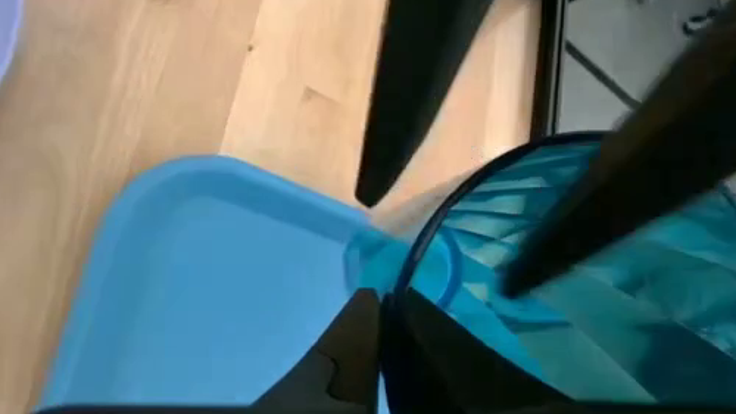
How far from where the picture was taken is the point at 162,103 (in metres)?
0.27

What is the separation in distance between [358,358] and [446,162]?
0.35 meters

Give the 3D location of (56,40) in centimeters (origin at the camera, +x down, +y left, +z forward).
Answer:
(-8.7, 16.3, 23.9)

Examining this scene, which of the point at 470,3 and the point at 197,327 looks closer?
the point at 470,3

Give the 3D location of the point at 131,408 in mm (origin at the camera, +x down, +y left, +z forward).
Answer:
(15, 18, 34)

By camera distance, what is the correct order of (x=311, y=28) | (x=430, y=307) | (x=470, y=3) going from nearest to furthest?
(x=470, y=3) < (x=430, y=307) < (x=311, y=28)

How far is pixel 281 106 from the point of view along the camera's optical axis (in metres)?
0.32

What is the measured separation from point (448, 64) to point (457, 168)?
13.46 inches

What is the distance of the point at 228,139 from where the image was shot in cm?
29.1

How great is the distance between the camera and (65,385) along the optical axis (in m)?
0.20

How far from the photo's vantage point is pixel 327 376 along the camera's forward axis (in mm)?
64

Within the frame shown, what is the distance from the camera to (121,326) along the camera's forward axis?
0.24m

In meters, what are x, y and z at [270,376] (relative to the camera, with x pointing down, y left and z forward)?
(0.103, 0.060, 0.283)

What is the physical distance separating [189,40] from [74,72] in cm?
6.9

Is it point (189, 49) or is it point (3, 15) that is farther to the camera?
point (189, 49)

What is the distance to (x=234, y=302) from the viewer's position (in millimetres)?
276

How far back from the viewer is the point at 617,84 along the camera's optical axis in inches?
92.43

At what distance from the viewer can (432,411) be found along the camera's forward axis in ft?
0.23

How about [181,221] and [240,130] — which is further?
[240,130]

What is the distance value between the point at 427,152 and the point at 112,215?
0.25 meters

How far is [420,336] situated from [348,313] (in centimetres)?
1.6

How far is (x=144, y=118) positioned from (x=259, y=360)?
15.5cm

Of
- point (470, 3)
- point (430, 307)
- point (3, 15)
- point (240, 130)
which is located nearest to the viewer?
point (470, 3)
